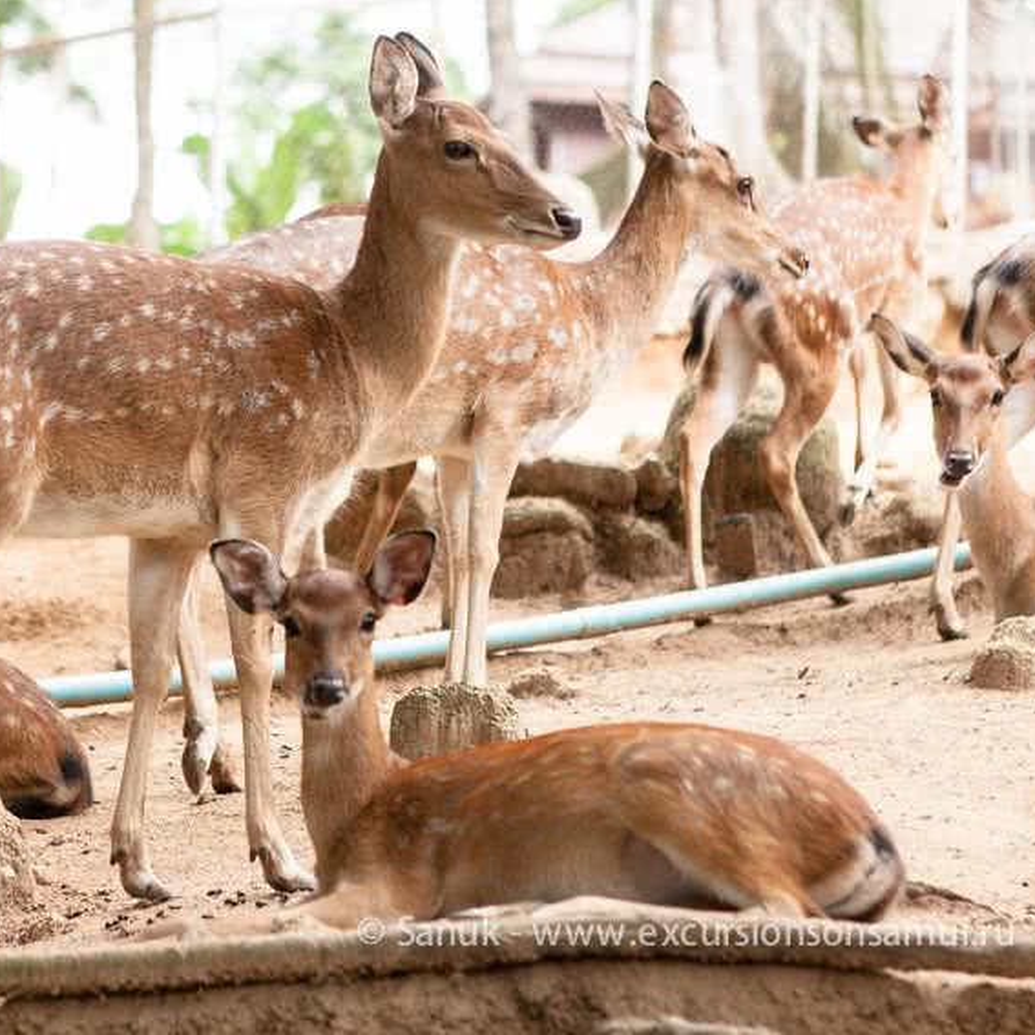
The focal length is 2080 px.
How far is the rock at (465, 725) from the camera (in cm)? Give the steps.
Opposite edges: (388, 731), (516, 705)
Actual size ≈ 37.5 cm
Apparent size = sqrt((516 - 388)^2 + (731 - 705)^2) = 131 px
Distance = focal length * actual size / apparent size = 2080 * 37.5 / 131 = 595.4 cm
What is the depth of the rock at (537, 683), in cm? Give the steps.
Opposite edges: (506, 690), (577, 690)
Actual size ≈ 27.1 cm
Apparent size = 577 - 506 = 71 px
Distance = focal length * actual size / apparent size = 2080 * 27.1 / 71 = 793.9 cm
